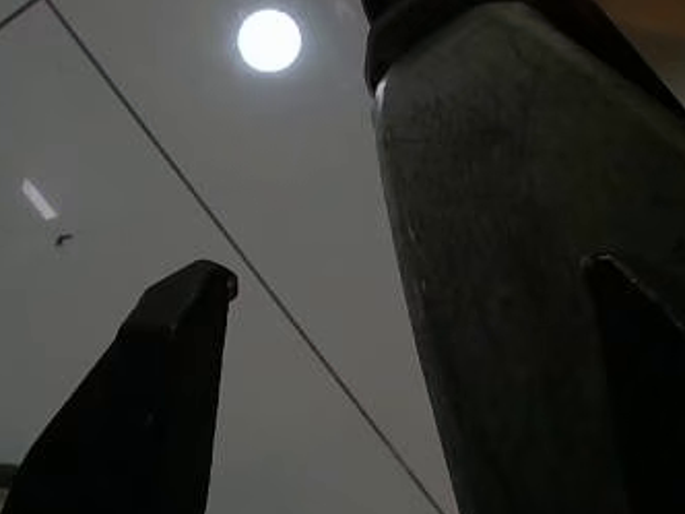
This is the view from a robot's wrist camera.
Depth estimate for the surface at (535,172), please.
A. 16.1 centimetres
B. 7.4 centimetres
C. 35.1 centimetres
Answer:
A.
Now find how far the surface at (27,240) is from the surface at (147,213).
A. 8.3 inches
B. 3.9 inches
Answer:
B.
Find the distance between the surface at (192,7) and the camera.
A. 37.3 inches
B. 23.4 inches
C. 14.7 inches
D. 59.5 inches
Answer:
B.
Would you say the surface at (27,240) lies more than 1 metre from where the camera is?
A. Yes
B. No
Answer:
B.
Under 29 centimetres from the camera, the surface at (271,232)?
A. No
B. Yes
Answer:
A.
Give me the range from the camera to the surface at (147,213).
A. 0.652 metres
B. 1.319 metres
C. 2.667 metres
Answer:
A.
